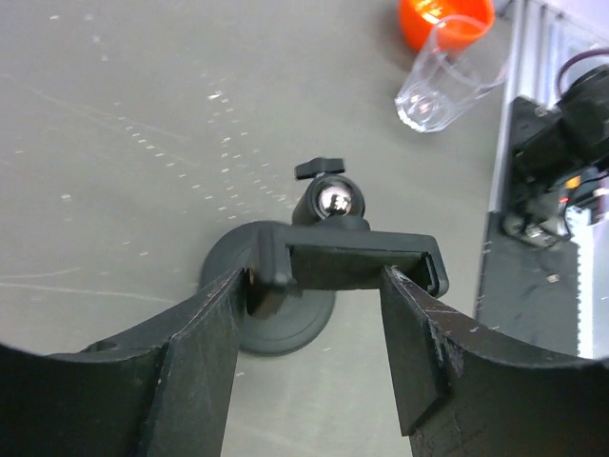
How far across, left or right, is the bracket @ column 353, row 263 from the jaws?
=> Right by 0.6 inches.
